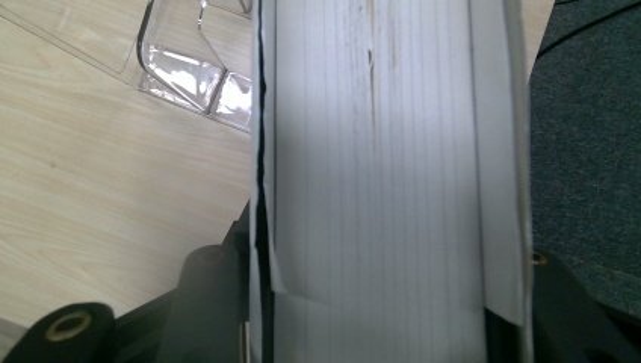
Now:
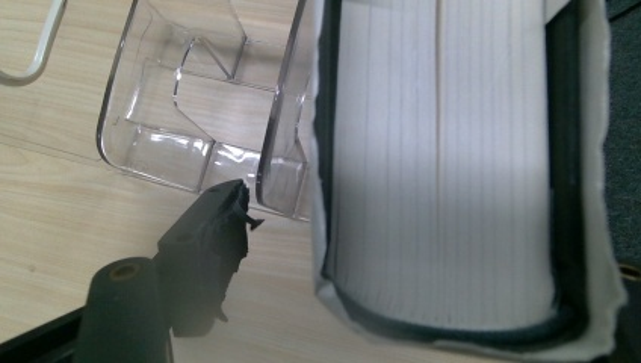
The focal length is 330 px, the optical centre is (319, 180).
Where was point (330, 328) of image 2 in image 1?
hidden
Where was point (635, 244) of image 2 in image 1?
[591, 229]
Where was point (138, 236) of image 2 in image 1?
[150, 148]
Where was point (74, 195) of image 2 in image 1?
[93, 104]
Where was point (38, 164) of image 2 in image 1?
[60, 70]
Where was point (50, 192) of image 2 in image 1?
[70, 98]
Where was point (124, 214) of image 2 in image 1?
[138, 126]
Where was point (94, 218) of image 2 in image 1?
[110, 127]
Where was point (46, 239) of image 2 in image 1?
[65, 140]
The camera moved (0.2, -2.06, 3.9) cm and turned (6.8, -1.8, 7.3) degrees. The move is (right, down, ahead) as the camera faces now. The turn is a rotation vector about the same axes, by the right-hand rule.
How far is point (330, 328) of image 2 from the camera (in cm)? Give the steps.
Match in image 1: hidden, so can't triangulate
Depth ≈ 25.0 cm
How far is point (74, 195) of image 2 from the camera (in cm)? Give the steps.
Match in image 1: (93, 104)
Lens distortion: small
Without the rotation = (93, 104) rotated by (-6.8, 1.8, -7.3) degrees = (106, 173)
Disparity in x = 106 - 74 = 32 px
Pixels from centre = 106 - 319 = -213 px
Depth = (focal length · move right - pixels from centre · move ahead) / disparity = (330 · 0.2 - (-213) · 3.9) / 32 = (66 - (-830.7)) / 32 = 896.7 / 32 = 28.0 cm
